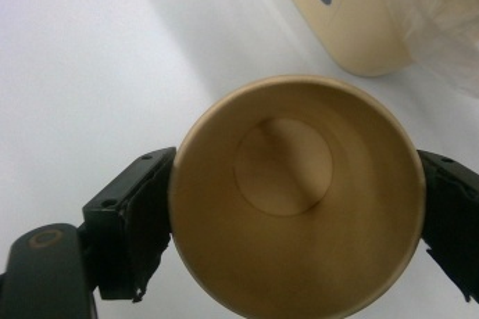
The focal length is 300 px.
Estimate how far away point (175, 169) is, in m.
0.082
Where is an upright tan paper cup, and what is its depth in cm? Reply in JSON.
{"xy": [297, 194], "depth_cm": 15.8}
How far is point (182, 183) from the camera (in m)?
0.086
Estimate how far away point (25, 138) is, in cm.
17.7
